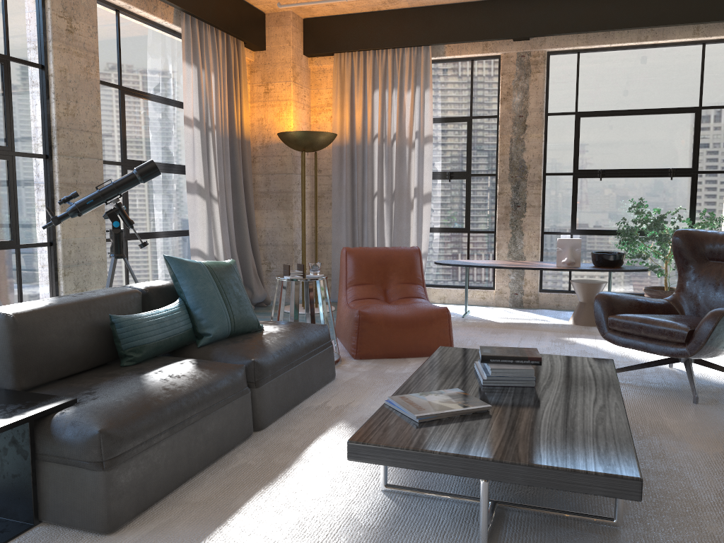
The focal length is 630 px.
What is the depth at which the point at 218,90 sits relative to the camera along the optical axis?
612cm

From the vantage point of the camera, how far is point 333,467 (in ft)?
8.51

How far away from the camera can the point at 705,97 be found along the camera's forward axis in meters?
6.13

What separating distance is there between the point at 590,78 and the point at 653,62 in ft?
1.96

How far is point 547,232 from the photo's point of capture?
6722 millimetres

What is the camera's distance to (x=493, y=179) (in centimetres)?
686

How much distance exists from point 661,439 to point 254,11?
5.75m

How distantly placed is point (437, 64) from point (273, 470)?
5.48 m

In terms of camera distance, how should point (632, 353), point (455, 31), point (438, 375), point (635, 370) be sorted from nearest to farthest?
point (438, 375) → point (635, 370) → point (632, 353) → point (455, 31)

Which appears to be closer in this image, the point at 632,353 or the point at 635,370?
the point at 635,370

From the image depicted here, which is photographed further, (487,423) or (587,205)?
(587,205)

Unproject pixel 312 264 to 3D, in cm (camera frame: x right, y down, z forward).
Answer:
(-33, -5, 424)

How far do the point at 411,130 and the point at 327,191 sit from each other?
49.9 inches

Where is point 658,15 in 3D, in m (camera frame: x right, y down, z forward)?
(2.82, -2.43, 5.95)

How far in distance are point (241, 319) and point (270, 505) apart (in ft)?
4.18

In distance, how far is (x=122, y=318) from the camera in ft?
9.15

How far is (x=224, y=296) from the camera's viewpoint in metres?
3.33

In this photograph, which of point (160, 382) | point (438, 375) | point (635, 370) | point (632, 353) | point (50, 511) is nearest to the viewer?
point (50, 511)

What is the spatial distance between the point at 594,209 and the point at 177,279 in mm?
4780

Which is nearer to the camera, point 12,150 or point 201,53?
point 12,150

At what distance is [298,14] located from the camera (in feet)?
22.8

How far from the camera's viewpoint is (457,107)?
6.91 meters

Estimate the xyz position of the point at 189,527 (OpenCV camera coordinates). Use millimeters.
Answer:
(-584, 867, 2128)
